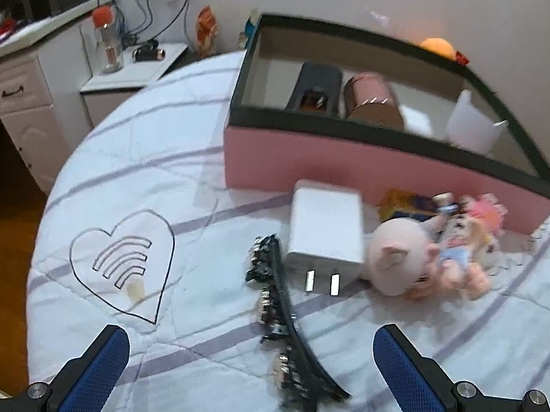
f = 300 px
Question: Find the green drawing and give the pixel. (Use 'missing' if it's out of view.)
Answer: missing

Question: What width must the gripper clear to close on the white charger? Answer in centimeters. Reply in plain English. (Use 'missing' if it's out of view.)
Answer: Looks like 4.0 centimetres.

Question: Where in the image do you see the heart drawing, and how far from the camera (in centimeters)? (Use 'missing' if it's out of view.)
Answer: (x=121, y=263), 14.9 centimetres

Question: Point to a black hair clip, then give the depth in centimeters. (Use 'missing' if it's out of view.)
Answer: (x=284, y=324), 13.0 centimetres

